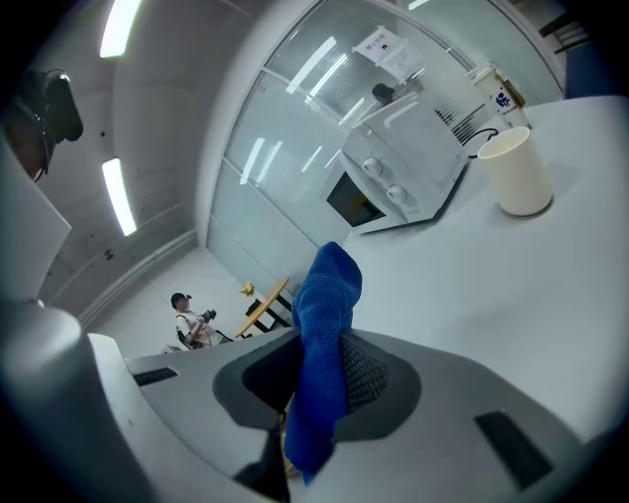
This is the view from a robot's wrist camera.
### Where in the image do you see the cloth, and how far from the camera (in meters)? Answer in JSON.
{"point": [327, 296], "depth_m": 0.1}

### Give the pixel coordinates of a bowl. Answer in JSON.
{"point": null}

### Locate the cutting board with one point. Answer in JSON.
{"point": null}

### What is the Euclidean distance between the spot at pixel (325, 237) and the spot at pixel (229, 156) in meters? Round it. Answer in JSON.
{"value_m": 1.5}

